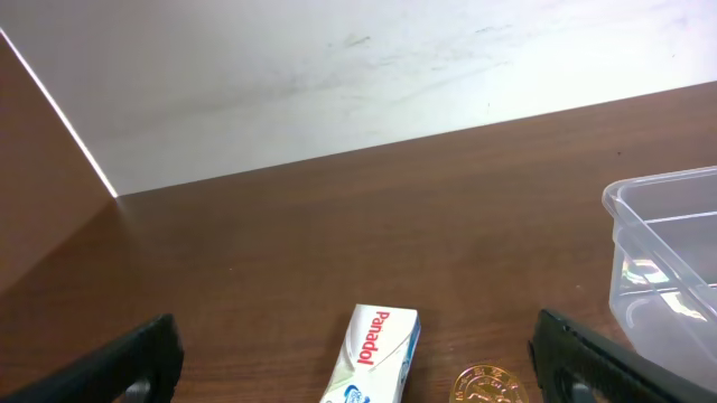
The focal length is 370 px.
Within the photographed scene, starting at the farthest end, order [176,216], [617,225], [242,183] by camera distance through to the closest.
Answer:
[242,183] → [176,216] → [617,225]

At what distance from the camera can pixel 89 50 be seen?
1.863 ft

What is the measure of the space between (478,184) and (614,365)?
1.320 feet

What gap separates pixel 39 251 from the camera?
542mm

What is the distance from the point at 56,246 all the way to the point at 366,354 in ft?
1.909

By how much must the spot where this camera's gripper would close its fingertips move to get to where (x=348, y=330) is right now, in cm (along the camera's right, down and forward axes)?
(-0.7, 6.2, 17.5)

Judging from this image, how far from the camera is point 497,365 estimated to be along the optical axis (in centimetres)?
25.1

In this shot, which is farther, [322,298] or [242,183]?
[242,183]

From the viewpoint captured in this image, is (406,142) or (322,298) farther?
(406,142)

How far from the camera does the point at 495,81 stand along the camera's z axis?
0.565m

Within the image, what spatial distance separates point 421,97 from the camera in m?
0.584

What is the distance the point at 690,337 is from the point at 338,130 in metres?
0.504

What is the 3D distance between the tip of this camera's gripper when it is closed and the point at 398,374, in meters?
0.159

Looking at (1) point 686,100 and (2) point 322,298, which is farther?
(1) point 686,100

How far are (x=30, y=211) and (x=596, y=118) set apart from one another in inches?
33.70

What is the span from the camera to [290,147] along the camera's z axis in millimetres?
638

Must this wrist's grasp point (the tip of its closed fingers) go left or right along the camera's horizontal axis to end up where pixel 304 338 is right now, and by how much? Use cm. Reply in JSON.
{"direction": "left", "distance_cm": 4.7}

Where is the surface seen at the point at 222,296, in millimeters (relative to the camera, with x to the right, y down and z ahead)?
(-144, 98, 380)

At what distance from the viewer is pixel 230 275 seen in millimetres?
408

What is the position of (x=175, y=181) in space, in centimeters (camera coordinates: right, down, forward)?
(-35.0, -3.9, 68.6)

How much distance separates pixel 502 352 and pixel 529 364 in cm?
1.9

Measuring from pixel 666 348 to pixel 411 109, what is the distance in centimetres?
45.2

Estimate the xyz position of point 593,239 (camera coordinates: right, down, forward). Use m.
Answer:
(0.214, 0.034, 0.331)

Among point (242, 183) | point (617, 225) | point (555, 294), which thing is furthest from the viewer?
point (242, 183)

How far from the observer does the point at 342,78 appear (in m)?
0.574

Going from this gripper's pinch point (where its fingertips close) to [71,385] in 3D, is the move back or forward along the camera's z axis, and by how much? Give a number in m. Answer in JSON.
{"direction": "back", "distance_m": 0.035}

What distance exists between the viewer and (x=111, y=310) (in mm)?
400
